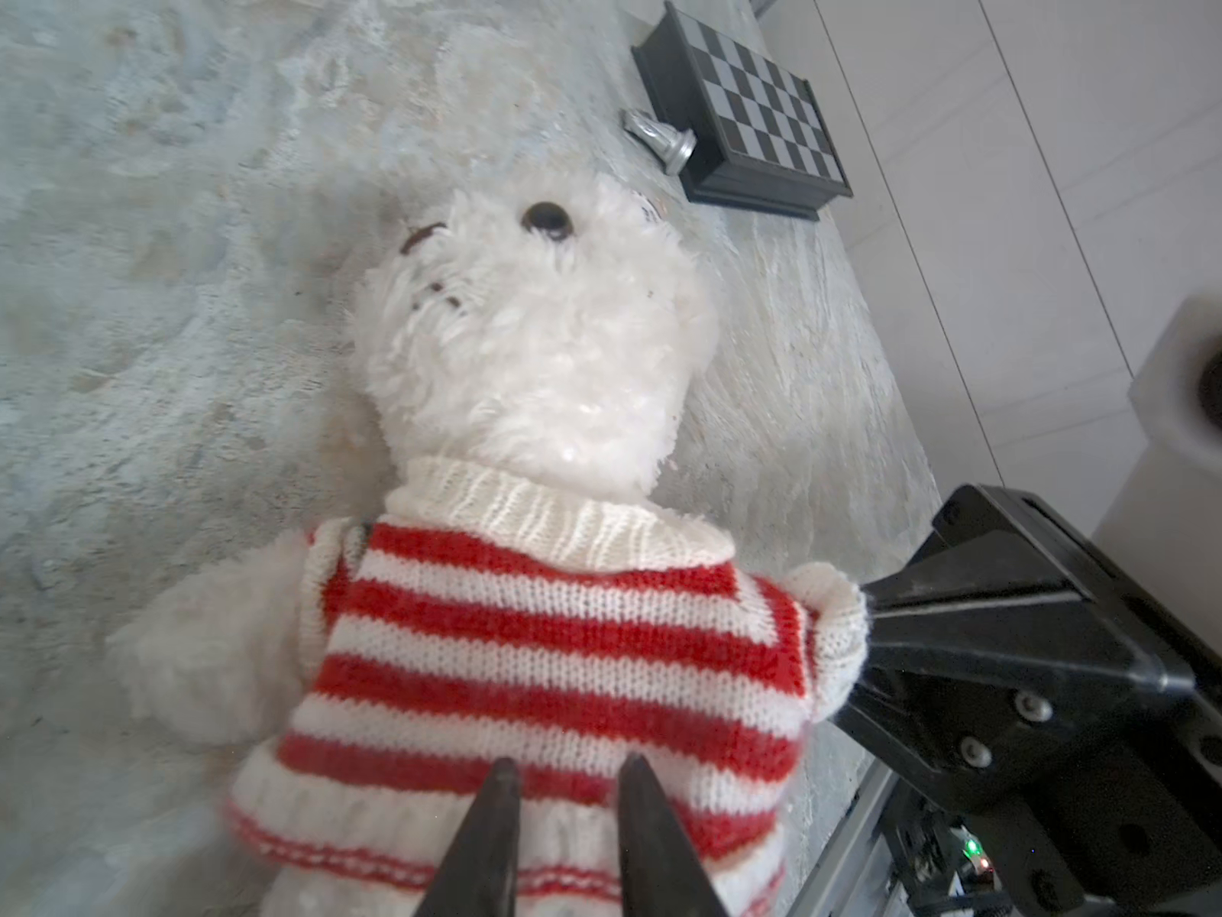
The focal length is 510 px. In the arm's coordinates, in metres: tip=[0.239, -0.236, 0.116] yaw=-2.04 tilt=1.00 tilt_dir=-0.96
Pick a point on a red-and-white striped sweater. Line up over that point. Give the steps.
Red-and-white striped sweater: pixel (550, 636)
Where the gripper would land: (374, 748)
Offset right in the picture ≈ 0.005 m
Offset up in the picture ≈ 0.025 m
Picture right, in the arm's axes = (cos(yaw), sin(yaw)) = (cos(-2.04), sin(-2.04)) = (-0.452, -0.892)
Picture up, in the arm's axes = (-sin(yaw), cos(yaw)) = (0.892, -0.452)
Move = offset right × picture right + offset up × picture up = 0.005 × (-0.452, -0.892) + 0.025 × (0.892, -0.452) = (0.020, -0.016) m
Goal = tip + move = (0.239, -0.236) + (0.020, -0.016) = (0.259, -0.252) m
Length of the move = √(0.020² + (-0.016)²) = 0.026 m
Lined up to begin with (within 0.02 m)? 0.026 ≥ 0.02, so no
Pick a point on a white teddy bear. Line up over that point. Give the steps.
White teddy bear: pixel (534, 358)
Where the gripper would land: (374, 748)
Offset right in the picture ≈ -0.001 m
Offset up in the picture ≈ 0.092 m
Picture right, in the arm's axes = (cos(yaw), sin(yaw)) = (cos(-2.04), sin(-2.04)) = (-0.452, -0.892)
Picture up, in the arm's axes = (-sin(yaw), cos(yaw)) = (0.892, -0.452)
Move = offset right × picture right + offset up × picture up = -0.001 × (-0.452, -0.892) + 0.092 × (0.892, -0.452) = (0.083, -0.041) m
Goal = tip + move = (0.239, -0.236) + (0.083, -0.041) = (0.322, -0.277) m
Length of the move = √(0.083² + (-0.041)²) = 0.093 m
Lined up to begin with (within 0.02 m)? 0.093 ≥ 0.02, so no
